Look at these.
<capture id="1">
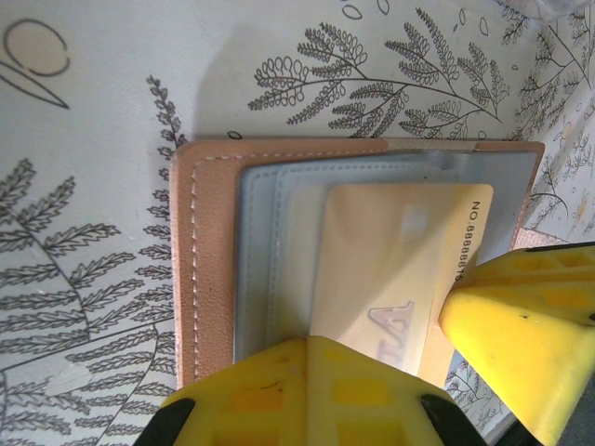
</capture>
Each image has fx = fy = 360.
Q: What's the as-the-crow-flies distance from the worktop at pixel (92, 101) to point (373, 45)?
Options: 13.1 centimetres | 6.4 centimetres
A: 6.4 centimetres
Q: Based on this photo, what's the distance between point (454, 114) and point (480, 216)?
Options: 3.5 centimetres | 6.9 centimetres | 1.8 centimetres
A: 3.5 centimetres
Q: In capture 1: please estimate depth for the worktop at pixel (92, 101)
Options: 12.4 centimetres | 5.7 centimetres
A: 5.7 centimetres
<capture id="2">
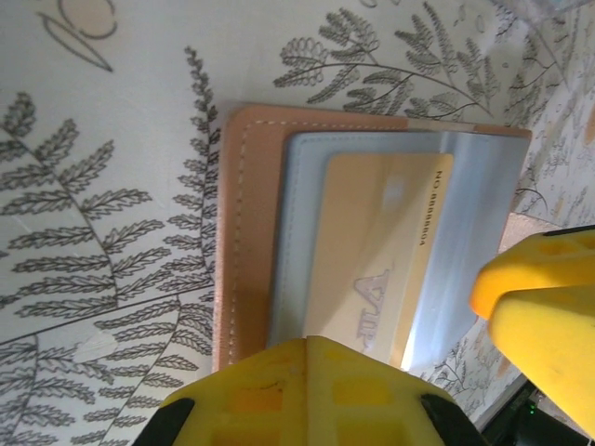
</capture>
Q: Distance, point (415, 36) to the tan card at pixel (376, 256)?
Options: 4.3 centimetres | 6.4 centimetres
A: 6.4 centimetres
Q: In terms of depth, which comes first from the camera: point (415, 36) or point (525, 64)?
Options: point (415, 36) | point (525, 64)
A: point (415, 36)
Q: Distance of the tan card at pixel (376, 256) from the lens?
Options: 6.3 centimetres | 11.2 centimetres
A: 11.2 centimetres
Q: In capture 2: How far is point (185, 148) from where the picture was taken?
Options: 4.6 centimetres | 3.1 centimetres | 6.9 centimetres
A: 6.9 centimetres
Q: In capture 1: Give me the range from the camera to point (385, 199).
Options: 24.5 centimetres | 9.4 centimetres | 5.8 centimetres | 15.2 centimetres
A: 9.4 centimetres
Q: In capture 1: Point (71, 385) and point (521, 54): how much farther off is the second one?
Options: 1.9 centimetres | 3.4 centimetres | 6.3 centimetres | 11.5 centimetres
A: 6.3 centimetres
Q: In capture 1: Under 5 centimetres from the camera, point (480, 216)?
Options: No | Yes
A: No
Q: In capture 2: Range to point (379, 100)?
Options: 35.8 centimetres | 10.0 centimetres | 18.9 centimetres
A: 10.0 centimetres
